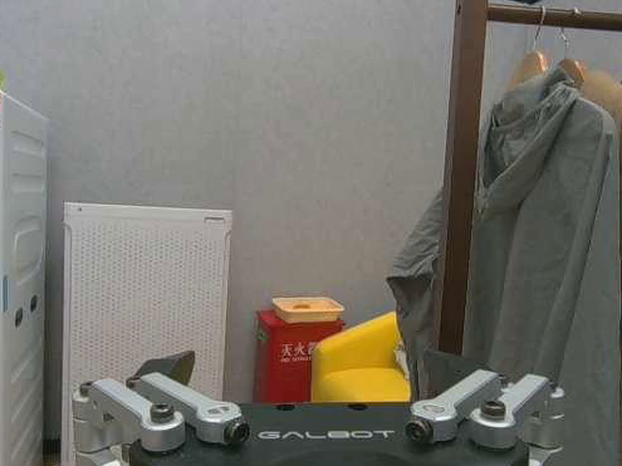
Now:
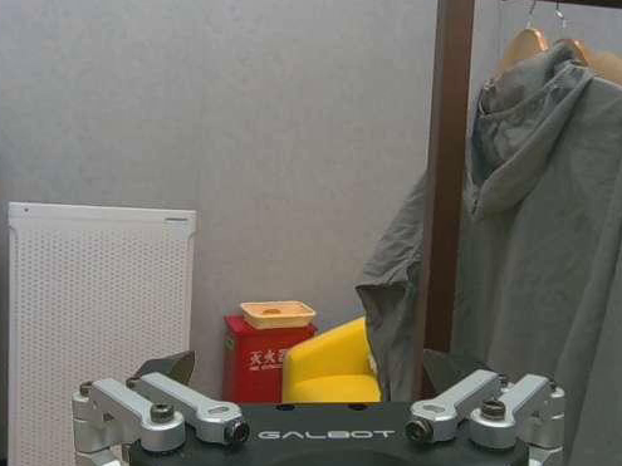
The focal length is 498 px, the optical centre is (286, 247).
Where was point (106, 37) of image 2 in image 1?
[149, 49]
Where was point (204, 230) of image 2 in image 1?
[238, 229]
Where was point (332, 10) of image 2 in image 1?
[361, 19]
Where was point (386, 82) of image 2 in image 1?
[413, 86]
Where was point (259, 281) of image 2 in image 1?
[290, 278]
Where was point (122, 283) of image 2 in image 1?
[165, 277]
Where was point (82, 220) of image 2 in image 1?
[129, 219]
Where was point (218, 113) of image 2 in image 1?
[252, 118]
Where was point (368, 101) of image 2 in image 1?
[396, 105]
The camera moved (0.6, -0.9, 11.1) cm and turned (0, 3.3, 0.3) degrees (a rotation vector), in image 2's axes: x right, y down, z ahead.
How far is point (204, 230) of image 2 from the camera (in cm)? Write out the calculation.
Match in image 1: (238, 229)
Lens distortion: small
With the camera's turn undone = (238, 229) rotated by (0, -3.3, -0.3) degrees = (209, 229)
Parallax in x = 209 − 204 = 5 px, too small to triangulate
Depth by eye ≈ 208.6 cm
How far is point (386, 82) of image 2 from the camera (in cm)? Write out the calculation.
Match in image 1: (413, 86)
Lens distortion: small
With the camera's turn undone = (413, 86) rotated by (0, -3.3, -0.3) degrees = (382, 87)
Parallax in y = 87 − 82 = 5 px, too small to triangulate
Depth by eye ≈ 232.5 cm
